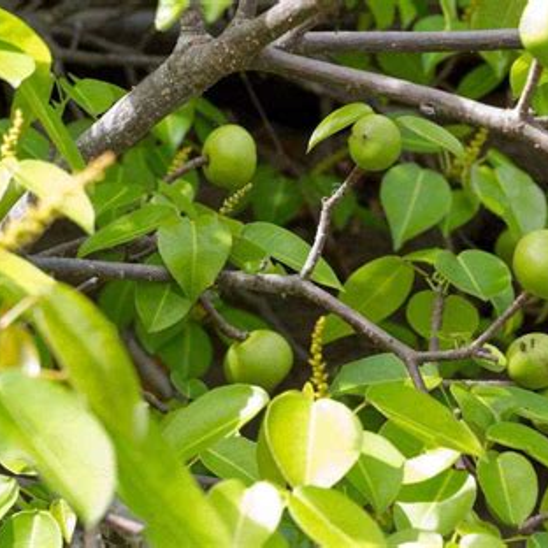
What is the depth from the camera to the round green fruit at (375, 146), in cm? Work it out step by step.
Edge pixels: (375, 113), (375, 172)
Physical size across the line of sight ≈ 2.9 cm
Apparent size = 172 − 113 = 59 px
Focal length ≈ 2850 px
Depth = focal length × physical size / apparent size = 2850 × 2.9 / 59 = 140.1 cm
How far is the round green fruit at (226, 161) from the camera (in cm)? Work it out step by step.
Edge pixels: (230, 124), (230, 189)
Physical size across the line of sight ≈ 3.4 cm
Apparent size = 189 − 124 = 65 px
Depth = focal length × physical size / apparent size = 2850 × 3.4 / 65 = 149.1 cm
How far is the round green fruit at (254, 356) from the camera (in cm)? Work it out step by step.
Edge pixels: (223, 360), (294, 360)
Physical size across the line of sight ≈ 3.5 cm
Apparent size = 294 − 223 = 71 px
Depth = focal length × physical size / apparent size = 2850 × 3.5 / 71 = 140.5 cm
